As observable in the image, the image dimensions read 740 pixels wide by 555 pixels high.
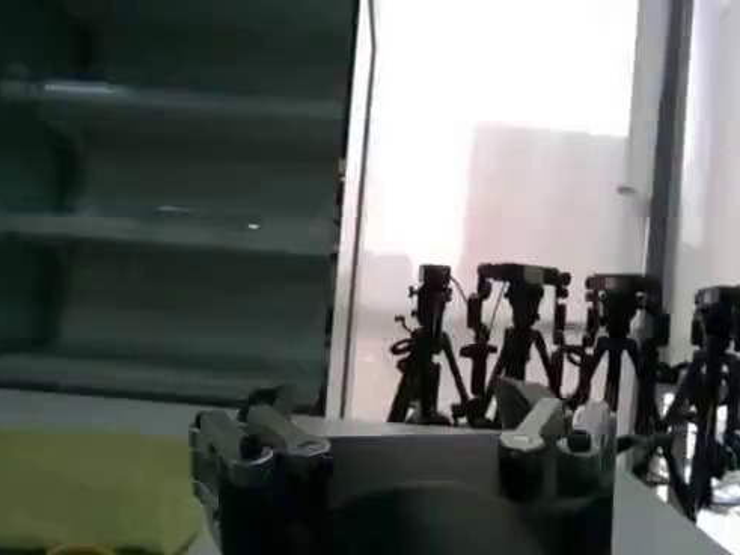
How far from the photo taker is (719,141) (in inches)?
68.00

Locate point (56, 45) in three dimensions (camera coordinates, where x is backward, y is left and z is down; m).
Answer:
(-1.518, 0.932, -0.687)

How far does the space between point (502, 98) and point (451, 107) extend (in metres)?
0.187

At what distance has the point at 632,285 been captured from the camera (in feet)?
4.238

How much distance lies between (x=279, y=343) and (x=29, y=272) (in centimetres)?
74.9

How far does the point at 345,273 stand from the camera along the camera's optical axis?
115.3 cm

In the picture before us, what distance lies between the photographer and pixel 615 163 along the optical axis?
69.06 inches

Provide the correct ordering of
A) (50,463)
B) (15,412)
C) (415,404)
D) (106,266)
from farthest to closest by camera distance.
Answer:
(106,266), (415,404), (15,412), (50,463)

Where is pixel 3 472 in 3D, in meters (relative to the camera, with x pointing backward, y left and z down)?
(-0.471, 0.343, 0.182)

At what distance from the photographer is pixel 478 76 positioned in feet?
5.734

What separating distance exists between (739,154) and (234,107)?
171.7 centimetres

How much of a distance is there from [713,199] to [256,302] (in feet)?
5.308

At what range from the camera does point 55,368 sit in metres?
1.259

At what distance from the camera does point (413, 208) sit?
1.711m

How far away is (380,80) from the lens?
1716 millimetres

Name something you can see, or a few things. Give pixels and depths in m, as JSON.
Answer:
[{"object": "shirt", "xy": [44, 486], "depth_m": 0.453}]

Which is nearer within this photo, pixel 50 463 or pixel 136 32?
pixel 50 463

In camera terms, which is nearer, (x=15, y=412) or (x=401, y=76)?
(x=15, y=412)
